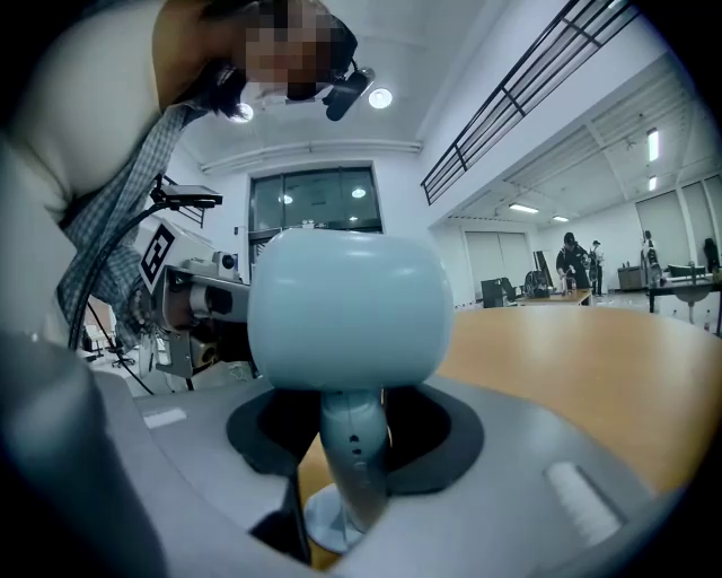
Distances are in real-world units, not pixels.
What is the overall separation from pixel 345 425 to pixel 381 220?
368.8 centimetres

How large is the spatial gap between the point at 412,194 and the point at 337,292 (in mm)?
4115

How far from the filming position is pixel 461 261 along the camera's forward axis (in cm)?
352.0

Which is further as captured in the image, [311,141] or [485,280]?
[485,280]

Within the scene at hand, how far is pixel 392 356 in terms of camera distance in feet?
0.21

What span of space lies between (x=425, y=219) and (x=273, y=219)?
334.2 centimetres

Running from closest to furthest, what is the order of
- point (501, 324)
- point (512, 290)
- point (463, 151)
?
1. point (501, 324)
2. point (463, 151)
3. point (512, 290)

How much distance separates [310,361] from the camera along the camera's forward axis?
2.36 inches

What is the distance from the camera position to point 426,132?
9.500 ft

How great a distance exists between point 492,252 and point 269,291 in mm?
5087

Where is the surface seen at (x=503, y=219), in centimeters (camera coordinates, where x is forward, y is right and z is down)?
(357.3, 371.3, -172.1)

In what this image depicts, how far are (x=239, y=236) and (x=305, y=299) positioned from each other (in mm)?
3876

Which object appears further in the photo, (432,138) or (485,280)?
(485,280)

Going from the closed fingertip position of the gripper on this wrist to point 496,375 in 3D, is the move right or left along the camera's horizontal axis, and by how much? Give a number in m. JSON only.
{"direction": "right", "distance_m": 0.226}

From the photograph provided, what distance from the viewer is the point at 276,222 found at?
3319 mm

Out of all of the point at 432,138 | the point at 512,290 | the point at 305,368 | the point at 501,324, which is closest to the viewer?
the point at 305,368

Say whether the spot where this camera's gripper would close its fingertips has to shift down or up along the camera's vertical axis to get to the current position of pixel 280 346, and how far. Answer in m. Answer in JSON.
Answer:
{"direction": "up", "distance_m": 0.030}

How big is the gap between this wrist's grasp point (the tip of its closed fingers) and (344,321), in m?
0.06

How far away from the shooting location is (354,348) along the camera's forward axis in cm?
6.1

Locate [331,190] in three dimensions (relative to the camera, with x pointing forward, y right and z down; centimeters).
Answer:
(352.6, -73.5, -214.3)

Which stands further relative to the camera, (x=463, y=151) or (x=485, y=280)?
(x=485, y=280)

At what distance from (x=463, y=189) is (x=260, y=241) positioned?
13.094 feet

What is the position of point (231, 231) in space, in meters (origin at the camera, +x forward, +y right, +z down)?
(2.863, -2.678, -1.070)

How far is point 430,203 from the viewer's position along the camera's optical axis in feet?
11.02

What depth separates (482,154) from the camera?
189.1 centimetres

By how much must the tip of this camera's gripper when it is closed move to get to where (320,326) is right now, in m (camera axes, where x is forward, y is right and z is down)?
(-0.046, -0.009, -0.038)

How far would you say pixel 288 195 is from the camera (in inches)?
132.94
